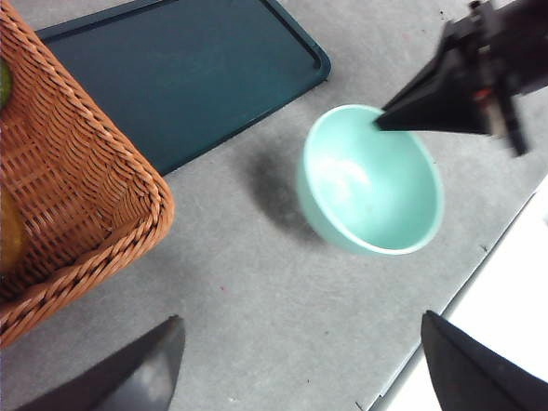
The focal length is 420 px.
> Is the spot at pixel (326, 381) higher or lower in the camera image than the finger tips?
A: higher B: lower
B
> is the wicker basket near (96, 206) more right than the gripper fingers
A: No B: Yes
A
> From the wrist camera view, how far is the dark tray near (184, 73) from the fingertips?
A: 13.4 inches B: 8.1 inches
A
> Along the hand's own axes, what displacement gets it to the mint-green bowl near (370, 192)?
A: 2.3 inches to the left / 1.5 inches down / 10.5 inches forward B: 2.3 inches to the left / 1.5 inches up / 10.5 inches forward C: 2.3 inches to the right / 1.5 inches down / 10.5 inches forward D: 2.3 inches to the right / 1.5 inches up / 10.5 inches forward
C
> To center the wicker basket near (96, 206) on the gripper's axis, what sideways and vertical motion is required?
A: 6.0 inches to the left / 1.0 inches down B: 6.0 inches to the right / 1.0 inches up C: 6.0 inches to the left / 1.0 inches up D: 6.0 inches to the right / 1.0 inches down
A
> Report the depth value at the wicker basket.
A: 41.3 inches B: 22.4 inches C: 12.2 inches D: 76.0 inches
C
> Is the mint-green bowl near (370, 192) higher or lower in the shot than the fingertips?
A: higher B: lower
A
